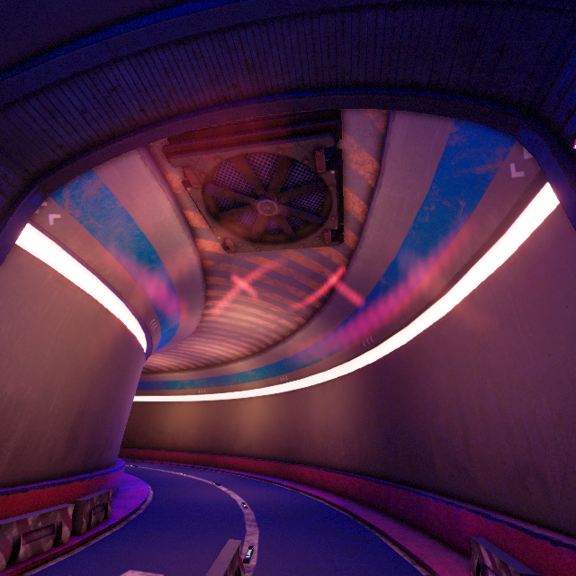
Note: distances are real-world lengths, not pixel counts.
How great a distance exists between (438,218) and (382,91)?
4684 mm

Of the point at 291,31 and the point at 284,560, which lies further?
the point at 284,560

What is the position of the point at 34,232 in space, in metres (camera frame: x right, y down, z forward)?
(-8.21, -1.79, 9.34)

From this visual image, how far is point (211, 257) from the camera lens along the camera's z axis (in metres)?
15.9

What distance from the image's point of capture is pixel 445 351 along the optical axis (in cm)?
1151

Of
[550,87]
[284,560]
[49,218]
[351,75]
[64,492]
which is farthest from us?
[64,492]

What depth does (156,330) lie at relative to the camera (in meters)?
18.6

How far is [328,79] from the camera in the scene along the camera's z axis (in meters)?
7.66

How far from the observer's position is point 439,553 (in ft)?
29.1

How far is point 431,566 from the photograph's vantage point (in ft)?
25.5

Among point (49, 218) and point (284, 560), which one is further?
point (49, 218)

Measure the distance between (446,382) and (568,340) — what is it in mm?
5684

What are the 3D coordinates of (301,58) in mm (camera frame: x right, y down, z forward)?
(333, -5864, 7344)

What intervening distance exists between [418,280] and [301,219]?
5.75 meters

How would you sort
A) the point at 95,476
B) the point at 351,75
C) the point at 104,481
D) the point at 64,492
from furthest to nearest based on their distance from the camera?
the point at 104,481, the point at 95,476, the point at 64,492, the point at 351,75

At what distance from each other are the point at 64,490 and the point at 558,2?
1750 cm

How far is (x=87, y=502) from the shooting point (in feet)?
30.7

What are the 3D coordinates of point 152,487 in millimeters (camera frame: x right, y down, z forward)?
(-8921, 13130, 18969)

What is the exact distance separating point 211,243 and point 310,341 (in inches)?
510

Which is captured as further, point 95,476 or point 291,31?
point 95,476

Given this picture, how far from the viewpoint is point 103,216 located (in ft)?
34.8

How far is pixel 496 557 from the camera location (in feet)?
19.7

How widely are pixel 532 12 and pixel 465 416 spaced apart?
35.2 feet
